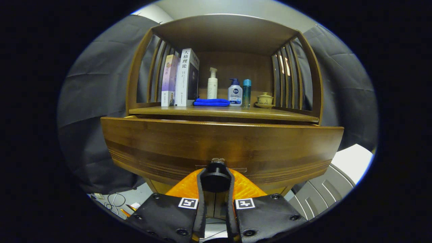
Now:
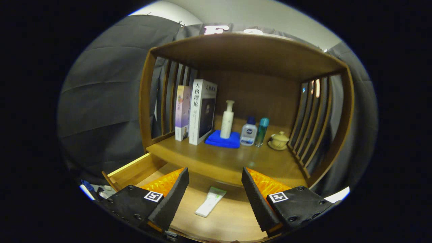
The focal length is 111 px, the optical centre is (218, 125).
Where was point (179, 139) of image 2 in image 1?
[165, 104]
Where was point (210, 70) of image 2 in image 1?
hidden
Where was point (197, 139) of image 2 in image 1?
[186, 100]
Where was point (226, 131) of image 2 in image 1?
[213, 94]
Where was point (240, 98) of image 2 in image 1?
[220, 71]
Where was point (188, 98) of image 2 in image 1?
[175, 65]
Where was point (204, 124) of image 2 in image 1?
[191, 89]
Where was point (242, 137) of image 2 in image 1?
[230, 98]
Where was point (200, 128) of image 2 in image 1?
[188, 91]
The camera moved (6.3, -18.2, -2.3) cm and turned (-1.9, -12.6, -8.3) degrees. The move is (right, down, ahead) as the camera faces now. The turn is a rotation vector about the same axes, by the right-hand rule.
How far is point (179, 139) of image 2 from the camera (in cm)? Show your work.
In image 1: (165, 104)
Lens distortion: too large to triangulate
Estimated depth ≈ 41.5 cm
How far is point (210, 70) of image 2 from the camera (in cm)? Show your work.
In image 1: hidden, so can't triangulate
Estimated depth ≈ 51.4 cm
